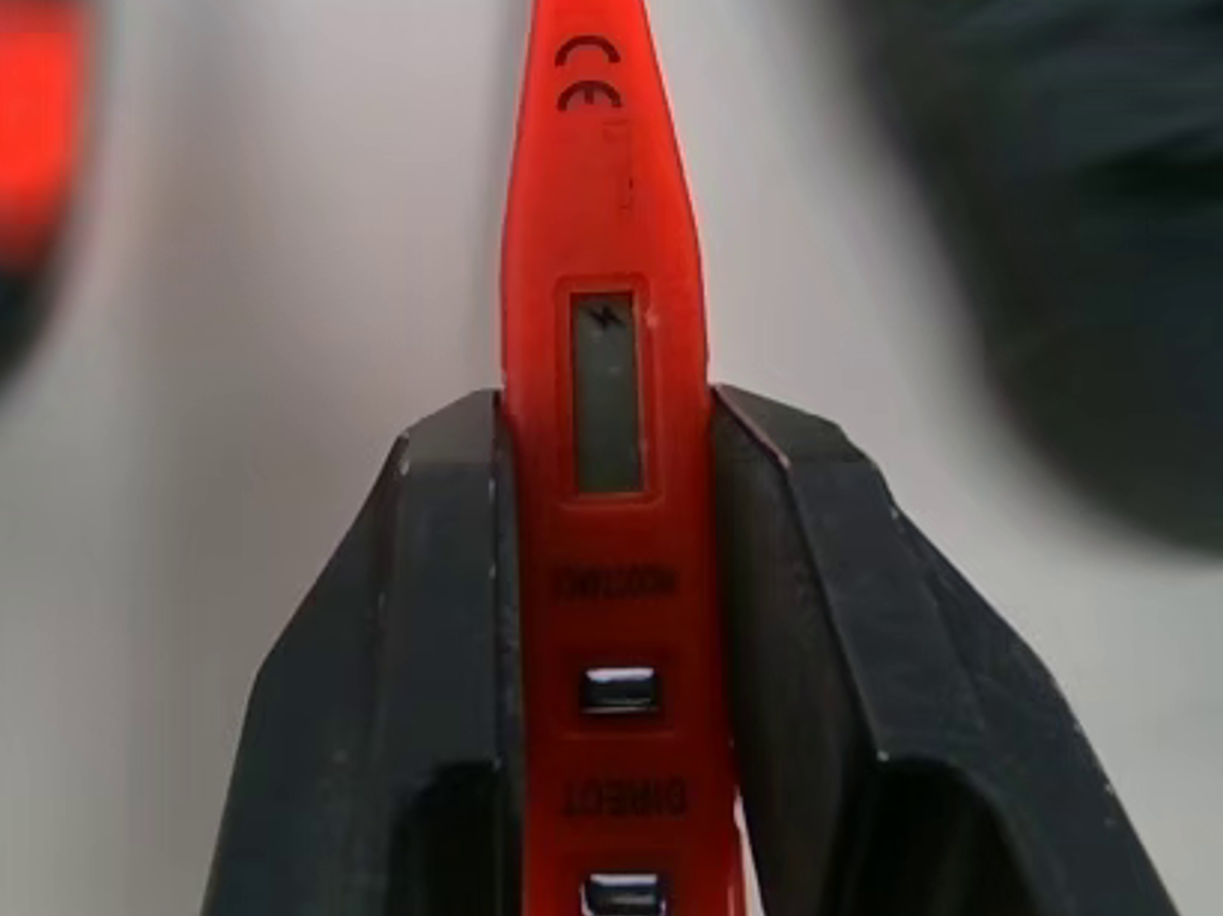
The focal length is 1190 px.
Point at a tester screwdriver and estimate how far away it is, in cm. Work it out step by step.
Pixel: (604, 401)
Edges: (506, 362), (706, 354)
Size in pixels = √((706 − 506)² + (362 − 354)²) = 200 px
Physical size ≈ 1.5 cm
Distance from the camera = focal length × physical size ÷ size in pixels = 1190 × 1.5 ÷ 200 = 8.9 cm
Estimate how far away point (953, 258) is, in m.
0.137
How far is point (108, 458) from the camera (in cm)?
12.0
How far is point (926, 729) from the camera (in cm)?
6.0
